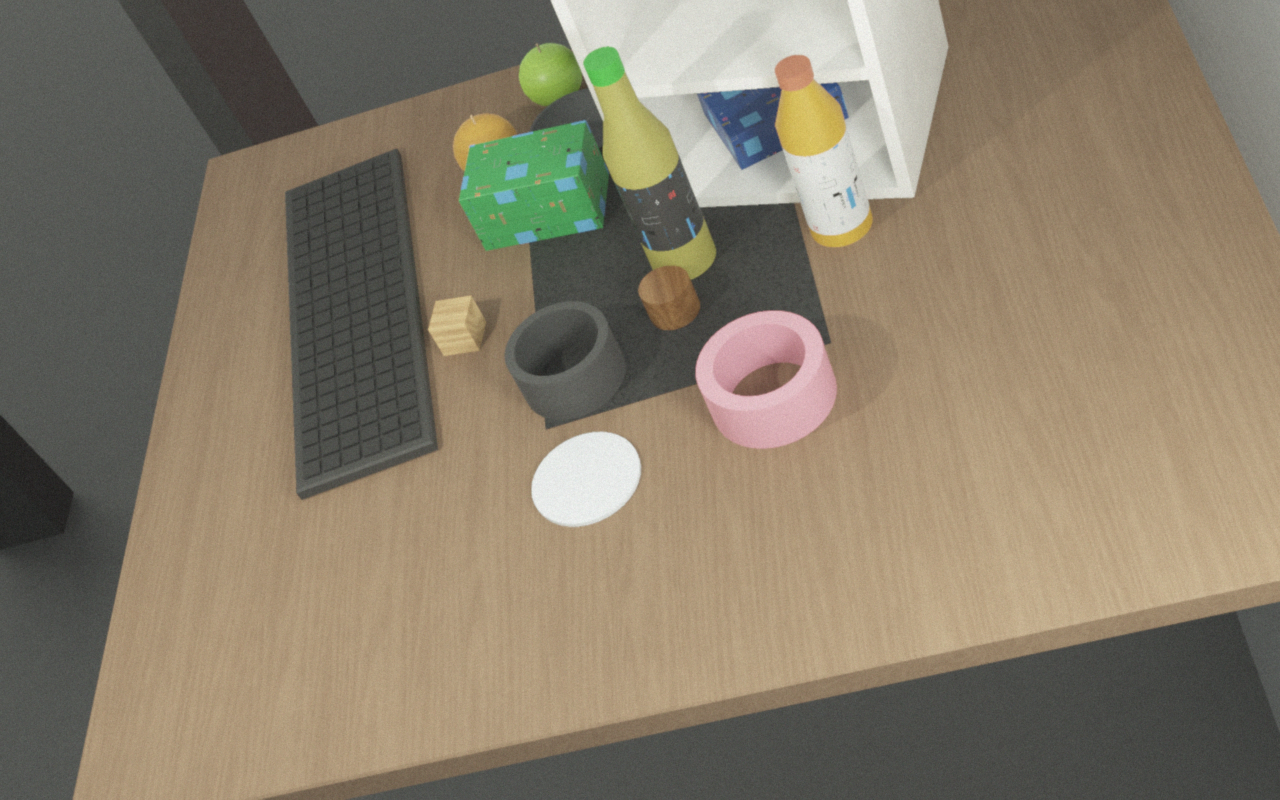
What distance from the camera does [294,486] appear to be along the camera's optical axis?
1.420 m

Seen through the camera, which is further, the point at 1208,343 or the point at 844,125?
the point at 844,125

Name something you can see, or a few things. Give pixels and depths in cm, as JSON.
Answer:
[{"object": "cylinder", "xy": [669, 297], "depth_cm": 137.4}, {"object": "cube", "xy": [457, 325], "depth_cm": 143.5}]

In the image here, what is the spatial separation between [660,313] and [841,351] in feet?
0.541

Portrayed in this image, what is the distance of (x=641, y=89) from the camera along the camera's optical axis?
139.2 centimetres

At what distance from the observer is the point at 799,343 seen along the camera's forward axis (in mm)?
1291

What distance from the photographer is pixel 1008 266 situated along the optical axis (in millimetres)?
1320

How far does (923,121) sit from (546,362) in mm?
401

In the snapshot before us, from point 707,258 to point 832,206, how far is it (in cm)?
12.8

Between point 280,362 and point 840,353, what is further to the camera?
point 280,362

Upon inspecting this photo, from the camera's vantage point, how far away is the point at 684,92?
1382 millimetres

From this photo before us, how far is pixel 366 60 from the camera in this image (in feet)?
11.931

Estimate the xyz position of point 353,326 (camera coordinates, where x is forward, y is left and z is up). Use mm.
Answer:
(1512, 270, 69)

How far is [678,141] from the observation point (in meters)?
1.542

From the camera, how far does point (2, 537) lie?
291.5 cm

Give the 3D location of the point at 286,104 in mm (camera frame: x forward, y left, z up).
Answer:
(3330, 735, 614)

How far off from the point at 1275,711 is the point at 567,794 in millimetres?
936
